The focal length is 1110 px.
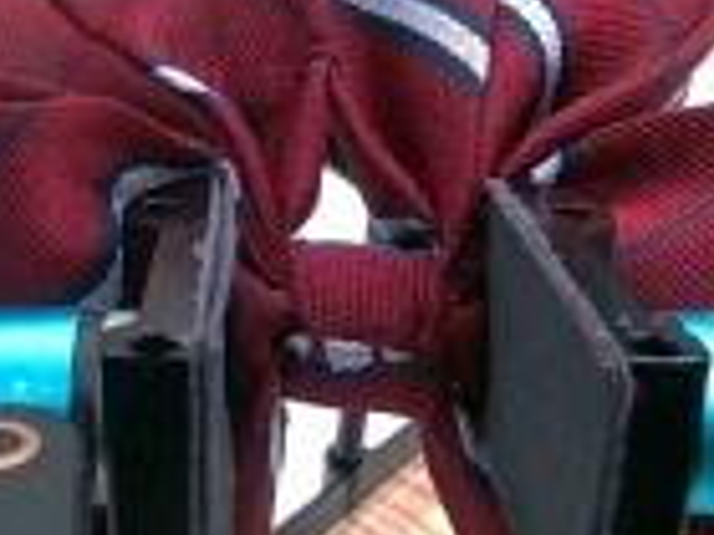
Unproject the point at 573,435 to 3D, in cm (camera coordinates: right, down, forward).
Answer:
(1.4, 1.1, 7.7)

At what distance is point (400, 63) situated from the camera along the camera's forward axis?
0.10m

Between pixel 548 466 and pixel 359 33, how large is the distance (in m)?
0.04

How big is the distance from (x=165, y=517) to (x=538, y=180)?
1.77 inches

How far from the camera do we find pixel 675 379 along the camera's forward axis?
73 millimetres

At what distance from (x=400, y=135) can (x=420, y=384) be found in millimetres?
22

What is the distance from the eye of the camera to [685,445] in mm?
73

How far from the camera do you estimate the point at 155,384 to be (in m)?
0.07

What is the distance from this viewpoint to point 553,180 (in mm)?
99

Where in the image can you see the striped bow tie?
[395,89]

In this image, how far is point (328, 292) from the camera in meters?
0.10

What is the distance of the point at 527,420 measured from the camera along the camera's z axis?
0.09 meters

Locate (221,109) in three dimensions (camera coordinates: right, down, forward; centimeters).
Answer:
(-1.2, -1.4, 9.8)

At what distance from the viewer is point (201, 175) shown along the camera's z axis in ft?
0.31
